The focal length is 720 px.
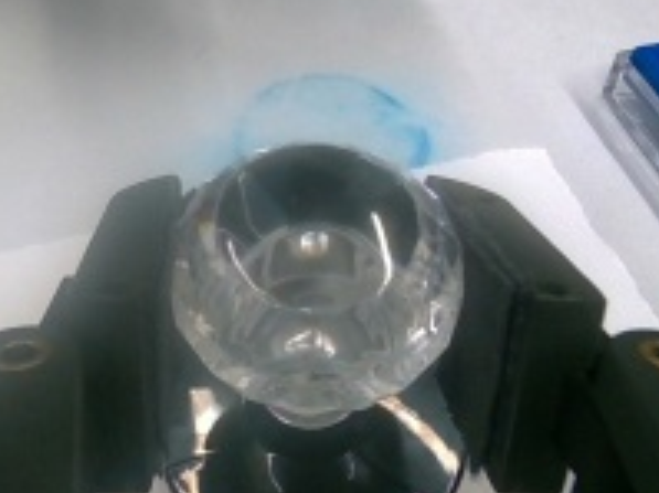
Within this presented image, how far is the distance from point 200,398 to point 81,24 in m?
0.15

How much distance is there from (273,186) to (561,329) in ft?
0.10

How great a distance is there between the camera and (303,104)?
18.7 cm

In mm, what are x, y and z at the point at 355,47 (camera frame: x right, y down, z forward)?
(7, -56, 201)

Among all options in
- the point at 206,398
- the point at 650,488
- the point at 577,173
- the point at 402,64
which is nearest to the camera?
the point at 650,488

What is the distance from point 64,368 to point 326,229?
0.096 feet

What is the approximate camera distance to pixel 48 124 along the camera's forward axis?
0.18 m

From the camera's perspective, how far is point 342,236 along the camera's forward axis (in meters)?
0.07

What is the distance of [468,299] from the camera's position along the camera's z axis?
0.277ft

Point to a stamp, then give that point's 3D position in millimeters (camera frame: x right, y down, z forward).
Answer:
(312,276), at (-2, 3, 74)

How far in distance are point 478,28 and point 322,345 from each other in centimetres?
16.0

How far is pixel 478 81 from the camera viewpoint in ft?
0.64

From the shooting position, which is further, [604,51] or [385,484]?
[604,51]

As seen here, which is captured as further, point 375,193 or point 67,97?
point 67,97

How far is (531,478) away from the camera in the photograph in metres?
0.08

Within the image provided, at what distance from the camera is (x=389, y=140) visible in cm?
18.0

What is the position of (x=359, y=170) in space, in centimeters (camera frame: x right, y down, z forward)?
(0.3, -0.8, 7.7)

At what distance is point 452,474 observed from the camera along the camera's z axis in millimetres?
96
